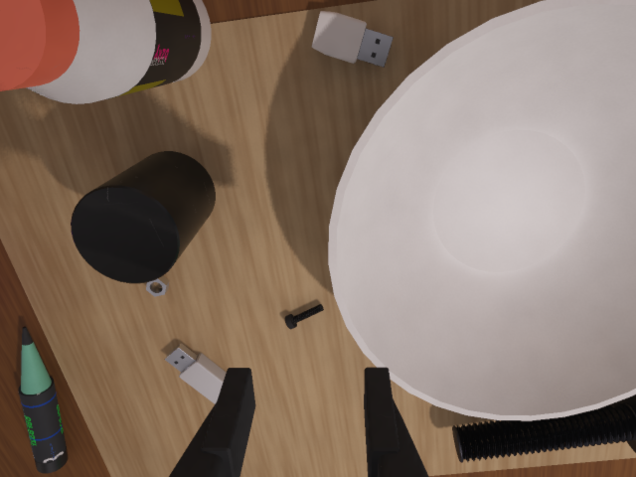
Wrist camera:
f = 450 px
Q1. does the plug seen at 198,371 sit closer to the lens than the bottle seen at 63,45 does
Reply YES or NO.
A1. NO

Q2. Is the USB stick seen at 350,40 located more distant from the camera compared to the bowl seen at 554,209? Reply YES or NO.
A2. NO

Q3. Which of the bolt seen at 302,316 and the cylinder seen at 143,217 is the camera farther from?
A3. bolt

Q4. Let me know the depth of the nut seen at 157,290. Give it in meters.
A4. 0.236

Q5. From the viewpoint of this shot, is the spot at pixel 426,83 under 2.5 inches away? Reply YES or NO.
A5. NO

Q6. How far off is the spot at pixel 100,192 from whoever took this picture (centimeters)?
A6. 16.0

